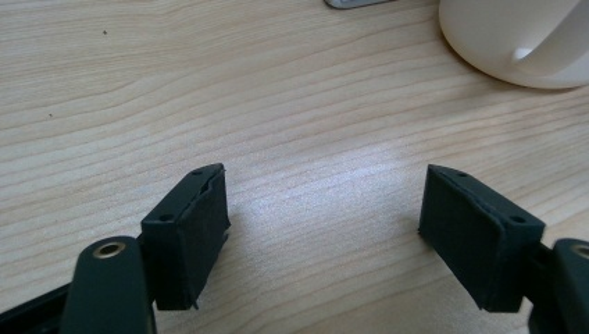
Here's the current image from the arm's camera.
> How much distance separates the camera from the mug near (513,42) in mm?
118
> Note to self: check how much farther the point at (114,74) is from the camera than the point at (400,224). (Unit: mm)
36
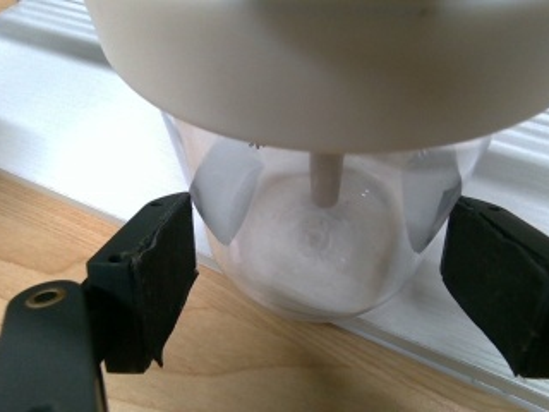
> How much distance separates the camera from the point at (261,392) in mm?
123
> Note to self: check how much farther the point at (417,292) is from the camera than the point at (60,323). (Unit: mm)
63
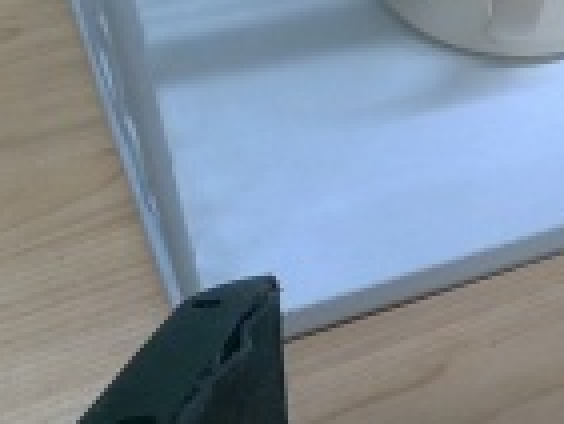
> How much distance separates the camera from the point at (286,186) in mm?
217
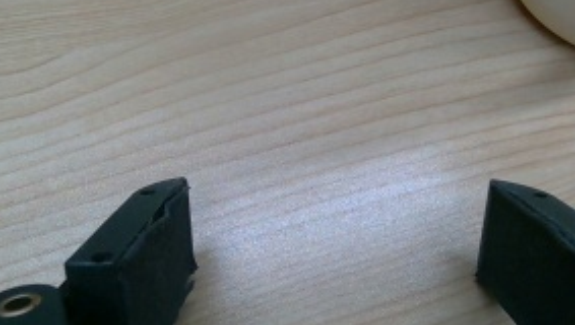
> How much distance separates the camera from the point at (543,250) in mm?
71
